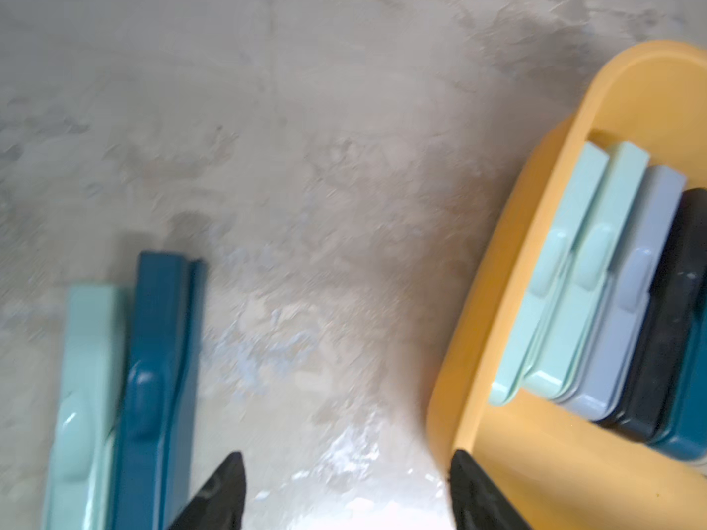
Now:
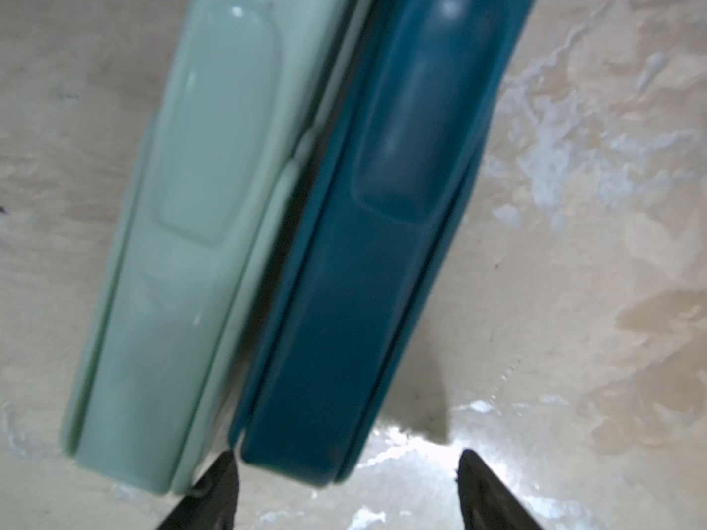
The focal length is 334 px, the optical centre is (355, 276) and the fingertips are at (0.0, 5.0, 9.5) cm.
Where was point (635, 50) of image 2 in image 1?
[265, 311]
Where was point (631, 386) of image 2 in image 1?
[336, 451]
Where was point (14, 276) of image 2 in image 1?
out of view
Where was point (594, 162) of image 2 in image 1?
[267, 358]
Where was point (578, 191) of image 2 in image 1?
[266, 373]
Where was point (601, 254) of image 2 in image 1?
[289, 395]
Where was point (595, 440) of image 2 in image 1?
[330, 490]
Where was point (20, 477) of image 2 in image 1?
out of view
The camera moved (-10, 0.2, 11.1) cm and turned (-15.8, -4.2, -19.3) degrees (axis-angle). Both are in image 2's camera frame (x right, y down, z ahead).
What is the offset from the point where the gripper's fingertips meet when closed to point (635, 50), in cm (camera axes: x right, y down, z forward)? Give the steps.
In image 1: (265, 311)
Lens distortion: small
With the camera's turn undone = (265, 311) rotated by (15.8, 4.2, 19.3) degrees = (298, 192)
Disparity in x = 298 - 635 = -337 px
Pixels from centre = 298 - 355 = -57 px
Depth = (focal length × move right - pixels from centre × move ahead) / disparity = (334 × (-10) - (-57) × 11.1) / (-337) = (-3340 - (-632.7)) / (-337) = -2707.3 / (-337) = 8.0 cm
Right of the camera ≈ 6.8 cm
Down from the camera ≈ -5.1 cm
From the fingertips = (right, down, depth) - fingertips = (6.8, -5.1, 8.0) - (0.0, 5.0, 9.5) = (6.8, -10.1, -1.5) cm
Would closing now pinch that exact spot? no
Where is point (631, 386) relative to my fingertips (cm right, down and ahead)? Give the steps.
In image 1: (336, 451)
Lens distortion: small
With the camera's turn undone = (336, 451) rotated by (15.8, 4.2, 19.3) degrees = (324, 337)
Disparity in x = 324 - 631 = -307 px
Pixels from centre = 324 - 355 = -31 px
Depth = (focal length × move right - pixels from centre × move ahead) / disparity = (334 × (-10) - (-31) × 11.1) / (-307) = (-3340 - (-344.1)) / (-307) = -2995.9 / (-307) = 9.8 cm
Right of the camera ≈ 8.1 cm
Down from the camera ≈ 3.0 cm
From the fingertips = (right, down, depth) - fingertips = (8.1, 3.0, 9.8) - (0.0, 5.0, 9.5) = (8.1, -2.0, 0.3) cm
Would closing now pinch that exact spot? no
